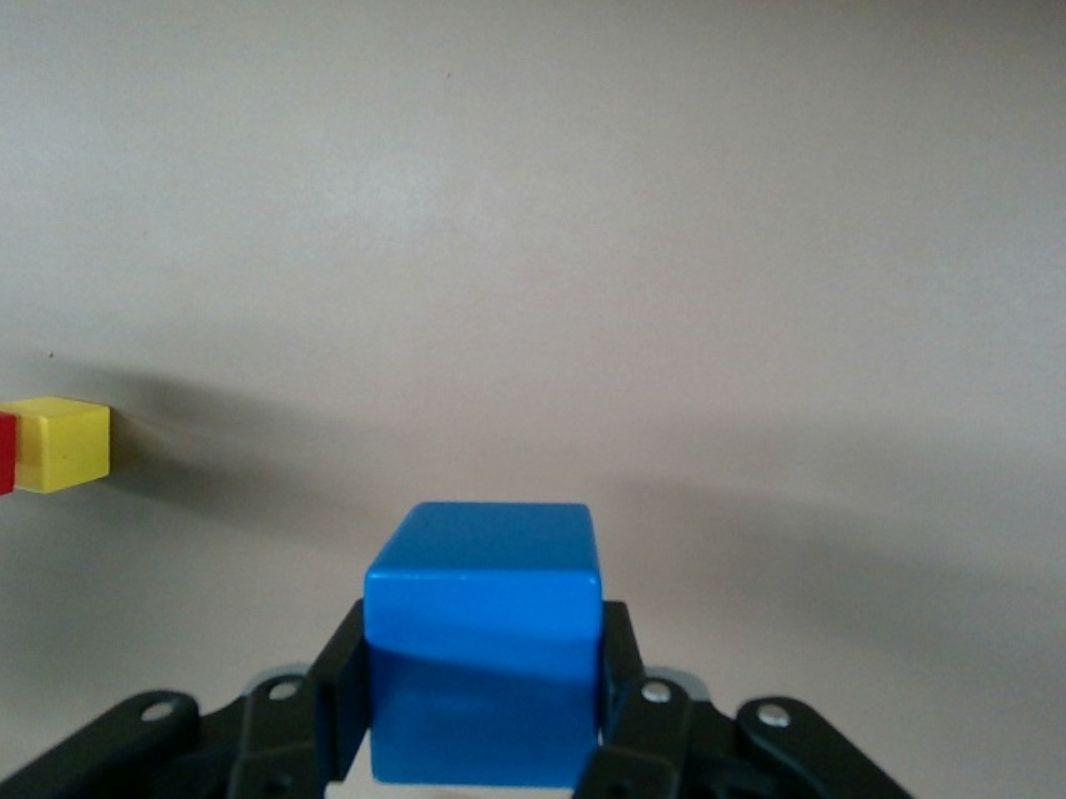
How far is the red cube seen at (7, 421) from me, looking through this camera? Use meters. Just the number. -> 0.378
